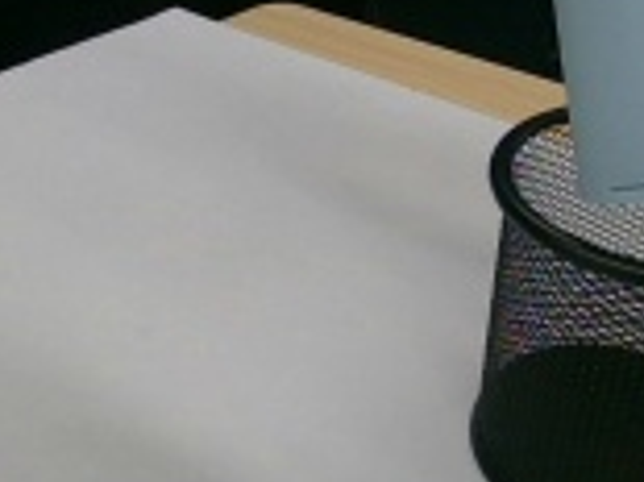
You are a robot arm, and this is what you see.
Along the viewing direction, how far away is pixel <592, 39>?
225 mm
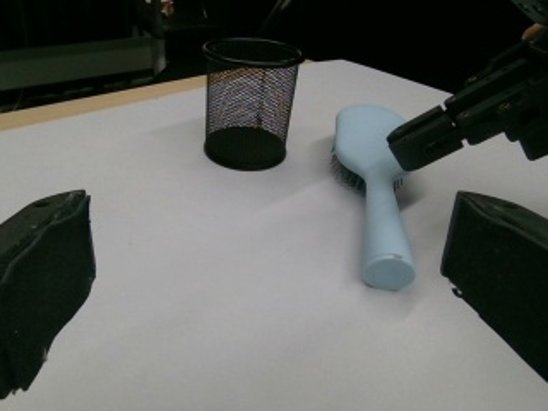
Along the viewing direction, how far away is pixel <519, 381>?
208 mm
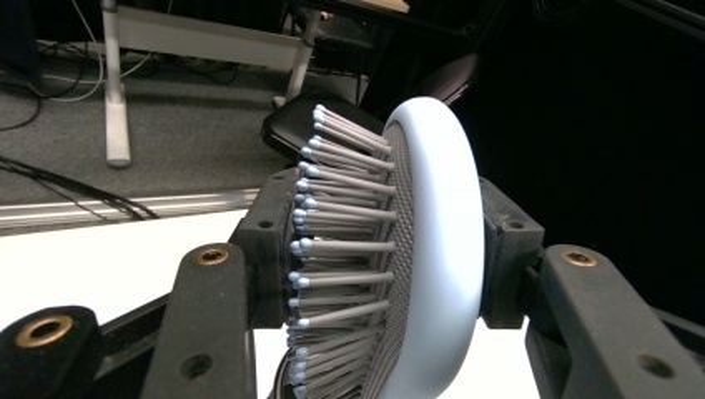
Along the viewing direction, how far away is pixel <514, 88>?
1165 mm
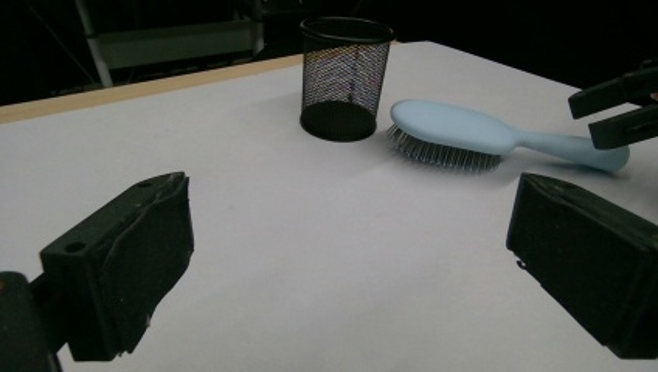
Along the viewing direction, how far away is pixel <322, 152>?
322 mm
